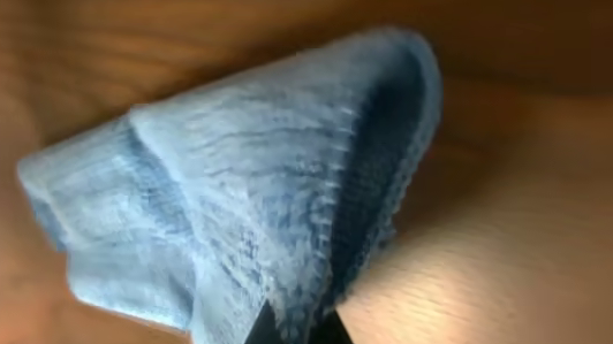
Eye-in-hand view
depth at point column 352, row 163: 12.5cm
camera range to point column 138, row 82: 18.5cm
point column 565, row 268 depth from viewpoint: 11.5cm
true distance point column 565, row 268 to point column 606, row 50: 6.3cm
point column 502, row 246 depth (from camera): 12.3cm
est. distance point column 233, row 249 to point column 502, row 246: 11.3cm
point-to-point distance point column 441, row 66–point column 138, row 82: 14.4cm
